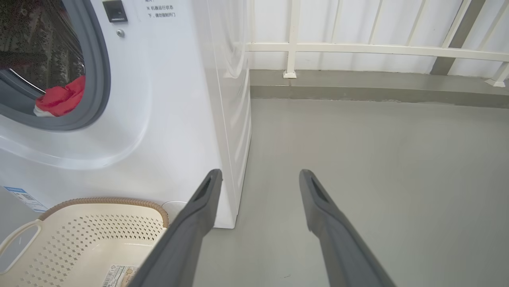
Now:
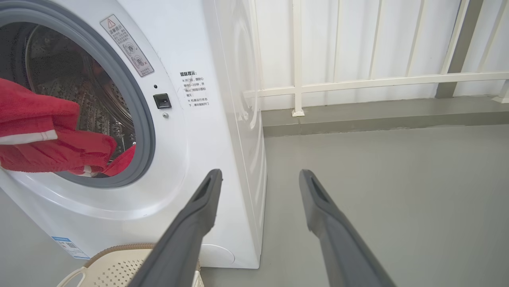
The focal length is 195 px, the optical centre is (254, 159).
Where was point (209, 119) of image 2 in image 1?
[177, 39]
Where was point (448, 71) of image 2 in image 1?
[449, 45]
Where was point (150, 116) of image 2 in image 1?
[101, 34]
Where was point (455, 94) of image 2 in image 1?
[450, 72]
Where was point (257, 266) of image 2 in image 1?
[232, 226]
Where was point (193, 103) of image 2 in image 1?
[154, 12]
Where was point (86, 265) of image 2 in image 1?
[41, 218]
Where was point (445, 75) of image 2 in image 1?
[446, 49]
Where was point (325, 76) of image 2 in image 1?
[322, 35]
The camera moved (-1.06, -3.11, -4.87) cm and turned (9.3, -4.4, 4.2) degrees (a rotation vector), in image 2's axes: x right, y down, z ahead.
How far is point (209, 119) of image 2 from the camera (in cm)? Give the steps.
Match in image 1: (177, 39)
Lens distortion: small
Without the rotation = (177, 39) rotated by (-9.3, 4.4, -4.2) degrees = (192, 86)
Disparity in y = 86 − 119 = -33 px
Pixels from centre = 86 − 159 = -73 px
Depth = (focal length × move down − pixels from centre × move ahead) / disparity = (195 × (-3.11) − (-73) × (-4.87)) / (-33) = (-606.45 − 355.51) / (-33) = -961.96 / (-33) = 29.2 cm
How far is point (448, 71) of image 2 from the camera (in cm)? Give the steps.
Match in image 1: (449, 45)
Lens distortion: too large to triangulate
Estimated depth ≈ 108.1 cm
